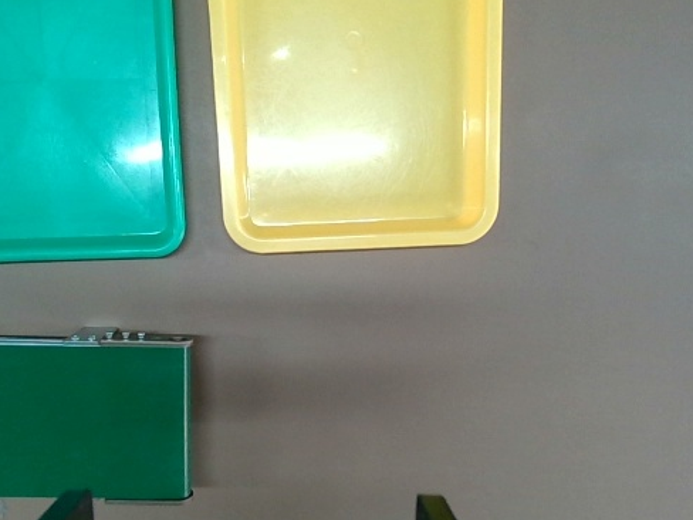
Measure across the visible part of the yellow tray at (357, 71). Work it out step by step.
Actual size ≈ 26.4 cm
Edges: (217, 108), (499, 108)
Size in pixels = 499 − 217 = 282 px
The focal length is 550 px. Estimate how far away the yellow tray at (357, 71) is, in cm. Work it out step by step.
Depth = focal length × actual size ÷ size in pixels = 550 × 26.4 ÷ 282 = 51.5 cm
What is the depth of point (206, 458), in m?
0.587
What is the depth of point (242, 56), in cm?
51.8
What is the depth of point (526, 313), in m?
0.571
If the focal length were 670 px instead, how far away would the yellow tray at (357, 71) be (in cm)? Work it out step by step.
Depth = focal length × actual size ÷ size in pixels = 670 × 26.4 ÷ 282 = 62.7 cm
